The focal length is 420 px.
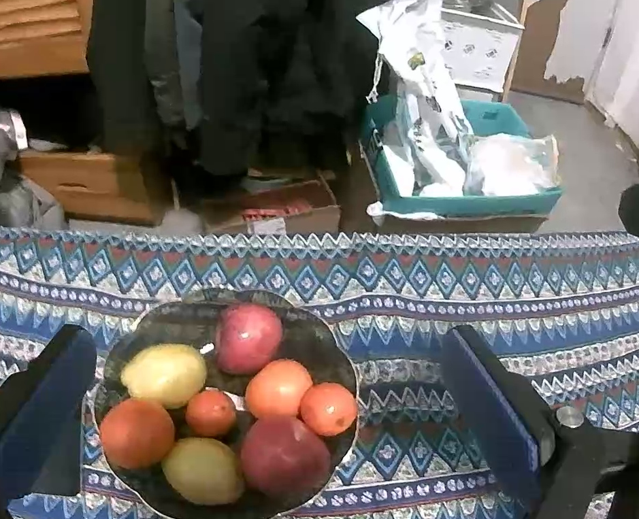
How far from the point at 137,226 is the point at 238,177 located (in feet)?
0.917

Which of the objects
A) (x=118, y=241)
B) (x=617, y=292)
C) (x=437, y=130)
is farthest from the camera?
(x=437, y=130)

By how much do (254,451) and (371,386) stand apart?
0.469ft

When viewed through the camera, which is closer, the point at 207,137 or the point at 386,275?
the point at 386,275

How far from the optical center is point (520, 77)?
1621 millimetres

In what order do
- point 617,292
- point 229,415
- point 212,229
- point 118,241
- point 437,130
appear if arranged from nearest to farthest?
point 229,415 → point 118,241 → point 617,292 → point 437,130 → point 212,229

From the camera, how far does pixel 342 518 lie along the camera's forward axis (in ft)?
1.081

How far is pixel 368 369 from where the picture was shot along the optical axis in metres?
0.412

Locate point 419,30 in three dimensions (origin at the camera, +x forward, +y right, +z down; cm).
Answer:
(61.0, 17.9, -37.5)

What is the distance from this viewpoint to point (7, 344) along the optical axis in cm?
37.9

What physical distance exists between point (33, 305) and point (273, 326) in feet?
0.972

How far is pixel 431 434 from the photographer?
0.379 m

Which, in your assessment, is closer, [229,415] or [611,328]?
[229,415]

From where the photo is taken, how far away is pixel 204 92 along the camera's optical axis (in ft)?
1.822

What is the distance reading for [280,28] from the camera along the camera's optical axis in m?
0.510

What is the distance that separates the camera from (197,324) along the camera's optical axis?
0.417 meters

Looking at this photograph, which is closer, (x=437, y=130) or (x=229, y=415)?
(x=229, y=415)

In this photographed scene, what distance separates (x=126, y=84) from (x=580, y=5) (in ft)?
6.020

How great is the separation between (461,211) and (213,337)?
1.434ft

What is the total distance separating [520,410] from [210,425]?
0.324 m

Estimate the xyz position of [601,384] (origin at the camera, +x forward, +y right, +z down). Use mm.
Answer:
(439, 372, 174)

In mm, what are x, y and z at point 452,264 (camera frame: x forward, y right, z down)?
(512, 168, 9)

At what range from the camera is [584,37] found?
142.7 cm
